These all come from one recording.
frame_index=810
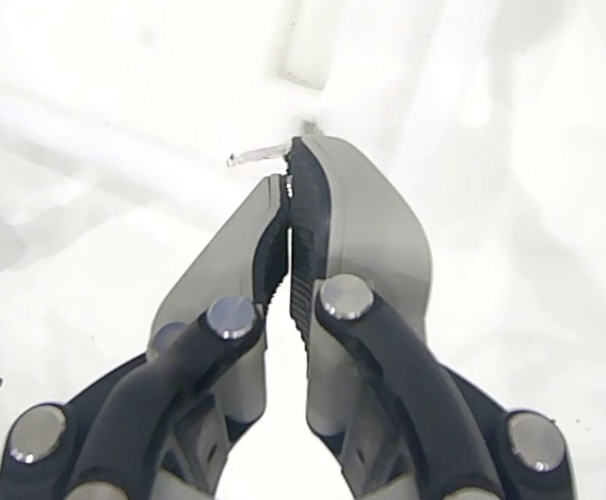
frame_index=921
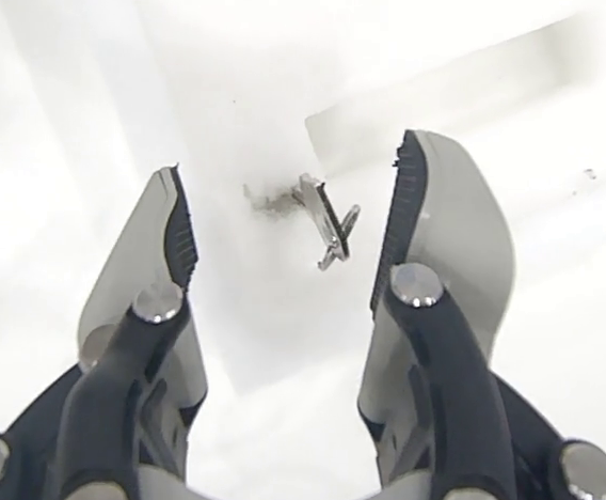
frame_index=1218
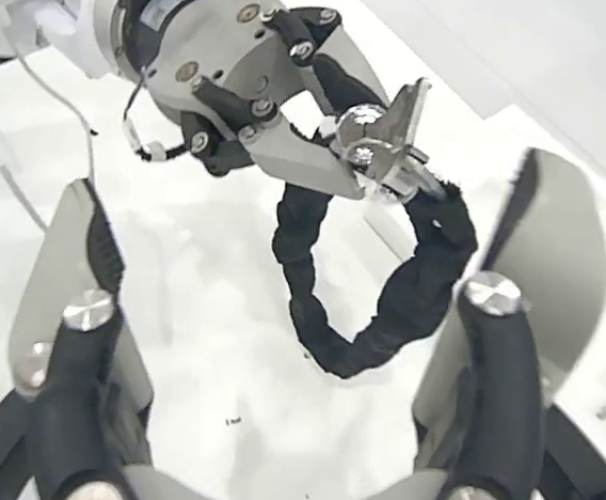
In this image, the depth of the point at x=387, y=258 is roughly 49 cm.
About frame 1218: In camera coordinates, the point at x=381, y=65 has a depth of 59 cm.
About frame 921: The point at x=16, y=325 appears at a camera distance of 20 cm.
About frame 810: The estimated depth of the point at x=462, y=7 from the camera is 15 cm.
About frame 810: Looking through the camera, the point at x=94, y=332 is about 29 cm away.
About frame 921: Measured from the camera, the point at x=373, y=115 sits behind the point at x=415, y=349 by 8 cm.
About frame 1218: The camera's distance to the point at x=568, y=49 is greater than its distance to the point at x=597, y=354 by 109 cm.
